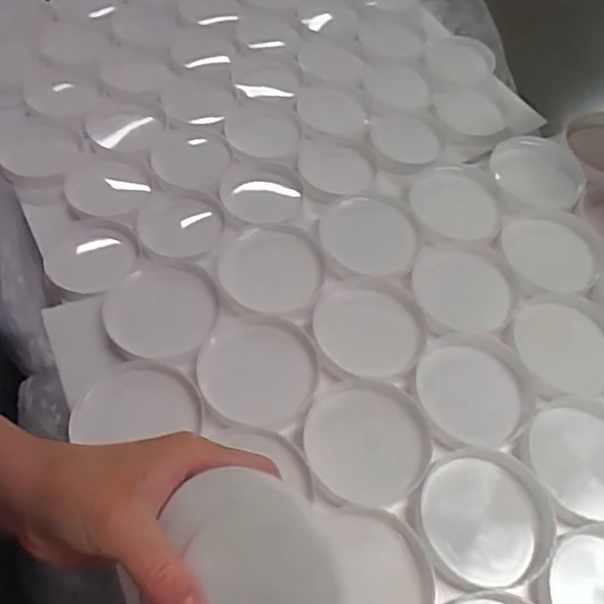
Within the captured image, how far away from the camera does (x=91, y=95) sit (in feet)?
2.095

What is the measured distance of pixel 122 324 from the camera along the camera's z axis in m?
0.410

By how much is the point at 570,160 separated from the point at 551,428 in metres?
0.228

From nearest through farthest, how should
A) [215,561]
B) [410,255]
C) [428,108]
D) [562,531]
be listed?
[215,561] < [562,531] < [410,255] < [428,108]

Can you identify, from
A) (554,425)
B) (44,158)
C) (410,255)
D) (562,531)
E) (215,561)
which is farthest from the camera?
(44,158)

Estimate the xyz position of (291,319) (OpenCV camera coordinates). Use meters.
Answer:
(-0.007, 0.012, 0.417)

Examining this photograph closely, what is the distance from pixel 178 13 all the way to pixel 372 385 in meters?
0.535

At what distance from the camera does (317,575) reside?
0.244m

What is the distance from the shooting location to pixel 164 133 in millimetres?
618

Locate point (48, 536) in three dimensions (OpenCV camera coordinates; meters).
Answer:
(-0.108, 0.100, 0.266)

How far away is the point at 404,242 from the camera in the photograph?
0.465 metres

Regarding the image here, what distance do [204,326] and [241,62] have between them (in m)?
0.377

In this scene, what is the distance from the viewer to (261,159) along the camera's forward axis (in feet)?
1.959

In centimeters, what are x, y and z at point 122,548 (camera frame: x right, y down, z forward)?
(-7.1, 9.8, 24.8)

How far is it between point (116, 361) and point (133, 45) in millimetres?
436

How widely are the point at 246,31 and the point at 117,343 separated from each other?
1.641 ft

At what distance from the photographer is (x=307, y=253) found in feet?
1.478

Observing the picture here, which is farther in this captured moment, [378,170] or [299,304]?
[378,170]

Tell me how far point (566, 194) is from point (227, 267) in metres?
0.276

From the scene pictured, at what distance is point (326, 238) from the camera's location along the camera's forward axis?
462 mm

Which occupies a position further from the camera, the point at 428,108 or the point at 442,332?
the point at 428,108

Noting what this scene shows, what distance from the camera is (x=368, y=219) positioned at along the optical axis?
0.478 metres

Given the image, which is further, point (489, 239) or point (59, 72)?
point (59, 72)
